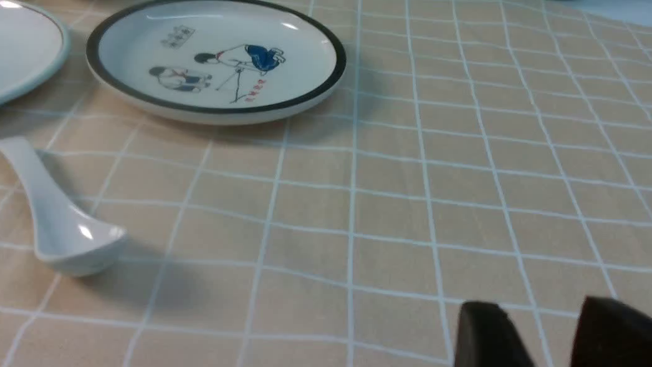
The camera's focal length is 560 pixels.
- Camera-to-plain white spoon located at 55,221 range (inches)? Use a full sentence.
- The range from the camera to the plain white spoon located at 55,221 is 12.2 in.
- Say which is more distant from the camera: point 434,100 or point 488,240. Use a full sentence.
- Between point 434,100 and point 488,240, the more distant from the lens is point 434,100.
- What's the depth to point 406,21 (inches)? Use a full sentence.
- The z-distance from the camera to point 406,21 is 22.4 in.
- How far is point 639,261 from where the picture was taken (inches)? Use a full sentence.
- From the viewpoint of this photo, point 639,261 is 13.3 in away.
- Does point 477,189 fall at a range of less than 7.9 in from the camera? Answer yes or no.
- no
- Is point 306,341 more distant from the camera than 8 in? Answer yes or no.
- yes
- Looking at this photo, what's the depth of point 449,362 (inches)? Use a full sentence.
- Point 449,362 sits 10.6 in from the camera.
